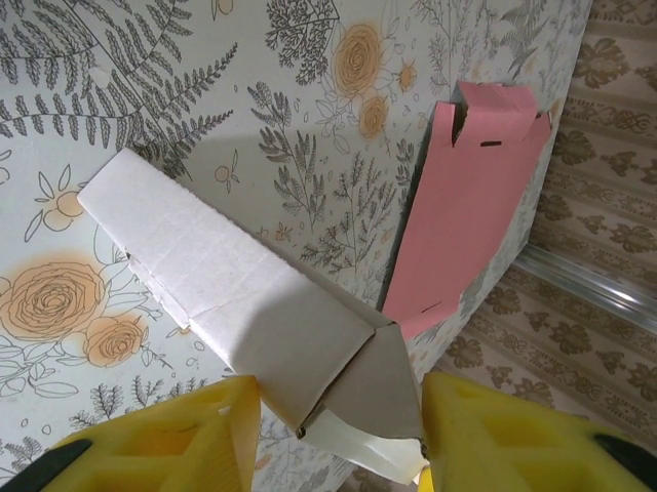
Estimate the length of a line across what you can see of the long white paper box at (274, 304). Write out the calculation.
Real size ≈ 3.1 cm
Opposite edges: (224, 359), (308, 268)
Apparent size = √((308 - 224)² + (359 - 268)²) = 124 px
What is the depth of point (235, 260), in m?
0.11
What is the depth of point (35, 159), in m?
0.14
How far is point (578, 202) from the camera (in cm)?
69.3
